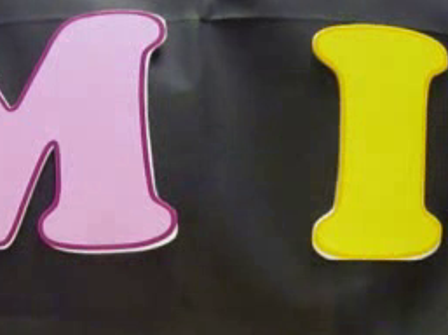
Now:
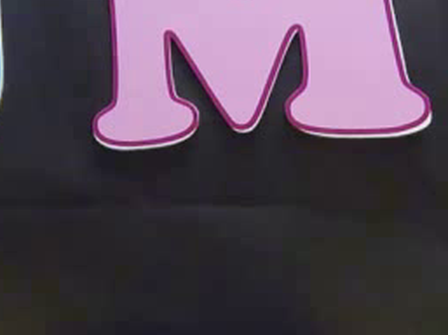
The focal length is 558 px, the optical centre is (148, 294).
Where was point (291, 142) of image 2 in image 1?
[47, 256]
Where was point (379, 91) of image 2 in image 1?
[127, 206]
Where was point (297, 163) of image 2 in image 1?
[54, 275]
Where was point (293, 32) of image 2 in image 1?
[49, 148]
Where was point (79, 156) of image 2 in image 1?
out of view
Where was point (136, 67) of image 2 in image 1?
out of view
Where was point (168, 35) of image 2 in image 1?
out of view
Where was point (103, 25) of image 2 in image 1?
out of view
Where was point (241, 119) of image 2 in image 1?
out of view
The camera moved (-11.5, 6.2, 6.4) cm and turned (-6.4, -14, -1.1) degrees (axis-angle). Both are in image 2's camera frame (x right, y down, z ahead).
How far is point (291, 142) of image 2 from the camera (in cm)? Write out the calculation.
Same point in image 1: (47, 256)
Lens distortion: too large to triangulate
Estimated depth ≈ 56.4 cm
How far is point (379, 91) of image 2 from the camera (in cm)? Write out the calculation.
Same point in image 1: (127, 206)
Lens distortion: too large to triangulate
Estimated depth ≈ 51.5 cm
